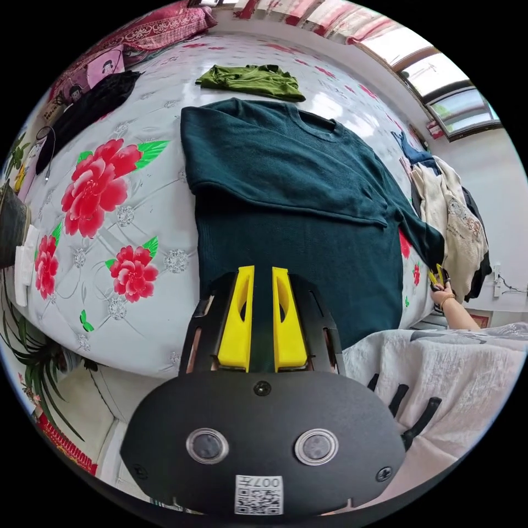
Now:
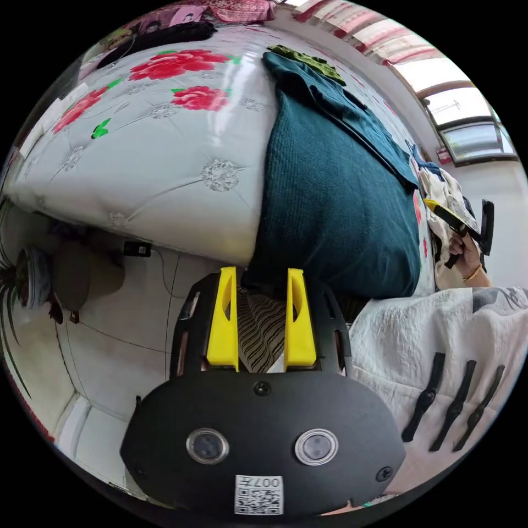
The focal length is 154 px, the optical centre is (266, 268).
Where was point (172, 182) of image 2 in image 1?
[159, 367]
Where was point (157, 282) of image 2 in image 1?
hidden
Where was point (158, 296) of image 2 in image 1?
hidden
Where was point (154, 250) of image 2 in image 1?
hidden
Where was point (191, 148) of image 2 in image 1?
[156, 345]
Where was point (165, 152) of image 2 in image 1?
[143, 350]
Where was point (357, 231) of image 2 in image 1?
hidden
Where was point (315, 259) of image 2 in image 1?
hidden
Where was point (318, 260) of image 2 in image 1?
hidden
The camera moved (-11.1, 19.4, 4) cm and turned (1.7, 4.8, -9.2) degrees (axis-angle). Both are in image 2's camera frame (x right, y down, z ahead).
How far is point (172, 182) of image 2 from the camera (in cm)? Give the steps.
Match in image 1: (159, 367)
Lens distortion: too large to triangulate
Estimated depth ≈ 10.6 cm
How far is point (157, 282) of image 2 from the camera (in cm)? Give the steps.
Match in image 1: hidden, so can't triangulate
Estimated depth ≈ 76.4 cm
